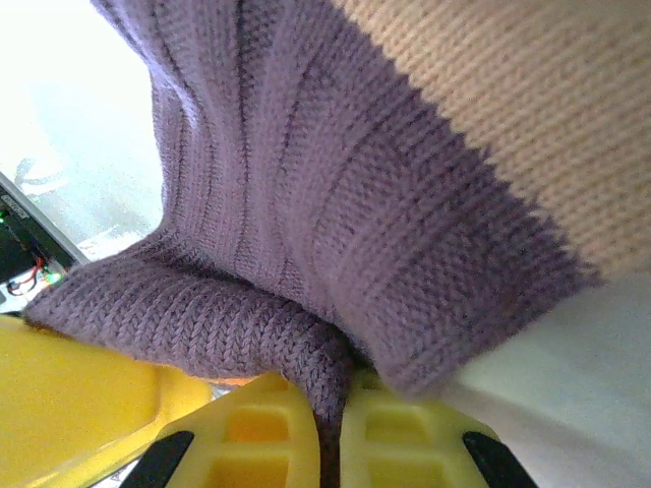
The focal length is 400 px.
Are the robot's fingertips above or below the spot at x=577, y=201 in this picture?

The robot's fingertips appear below the spot at x=577, y=201 in the picture.

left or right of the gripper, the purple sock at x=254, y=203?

To bring the tool in line with the purple sock at x=254, y=203, nudge it left.

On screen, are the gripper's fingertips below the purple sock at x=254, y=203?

Yes.

